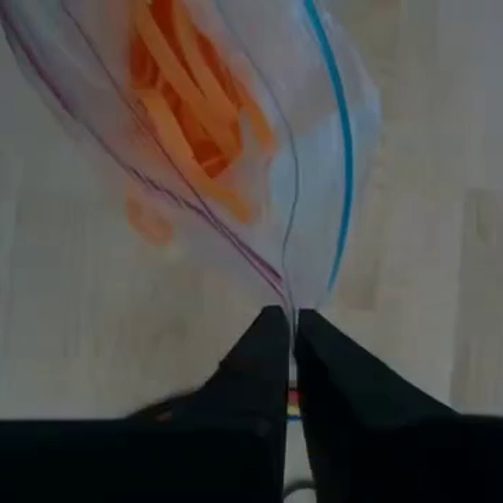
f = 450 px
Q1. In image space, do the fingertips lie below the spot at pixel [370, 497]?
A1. no

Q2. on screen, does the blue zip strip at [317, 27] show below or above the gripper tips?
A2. above

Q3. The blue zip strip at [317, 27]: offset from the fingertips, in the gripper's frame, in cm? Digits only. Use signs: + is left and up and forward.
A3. -3, 8, 15

